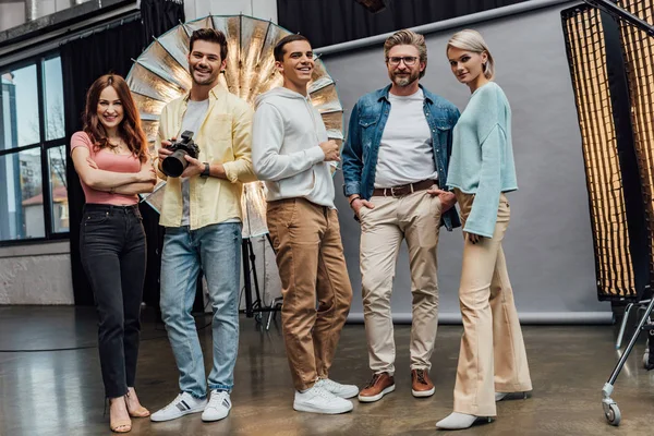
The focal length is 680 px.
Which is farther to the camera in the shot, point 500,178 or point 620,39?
point 620,39

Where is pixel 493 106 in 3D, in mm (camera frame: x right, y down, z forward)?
(586, -394, 2383)

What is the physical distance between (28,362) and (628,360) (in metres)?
3.57

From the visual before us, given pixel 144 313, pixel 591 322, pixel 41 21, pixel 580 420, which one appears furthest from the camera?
pixel 41 21

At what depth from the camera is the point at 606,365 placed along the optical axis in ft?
10.6

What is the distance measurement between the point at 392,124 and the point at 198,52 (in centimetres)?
89

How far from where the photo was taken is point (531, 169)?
4516 mm

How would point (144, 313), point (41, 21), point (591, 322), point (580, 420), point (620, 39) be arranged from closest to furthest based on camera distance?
point (580, 420)
point (620, 39)
point (591, 322)
point (144, 313)
point (41, 21)

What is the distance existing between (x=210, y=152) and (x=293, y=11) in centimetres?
346

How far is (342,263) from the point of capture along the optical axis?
2.86 m

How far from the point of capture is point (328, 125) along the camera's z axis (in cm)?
438

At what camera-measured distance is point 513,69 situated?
4562 mm

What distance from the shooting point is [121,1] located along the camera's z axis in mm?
7691

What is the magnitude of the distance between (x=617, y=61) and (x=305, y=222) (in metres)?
1.88

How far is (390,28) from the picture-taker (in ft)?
17.0

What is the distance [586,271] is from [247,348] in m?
2.25

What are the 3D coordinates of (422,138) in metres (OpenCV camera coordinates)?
(0.42, -0.34, 2.95)

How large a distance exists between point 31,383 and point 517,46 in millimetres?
3646

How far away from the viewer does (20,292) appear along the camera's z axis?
30.2 ft

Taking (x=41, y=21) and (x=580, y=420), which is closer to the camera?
(x=580, y=420)

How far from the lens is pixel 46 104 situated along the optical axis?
902 cm

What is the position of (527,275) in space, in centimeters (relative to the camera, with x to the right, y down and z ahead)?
(135, 39, 455)

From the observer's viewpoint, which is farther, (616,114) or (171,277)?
(616,114)
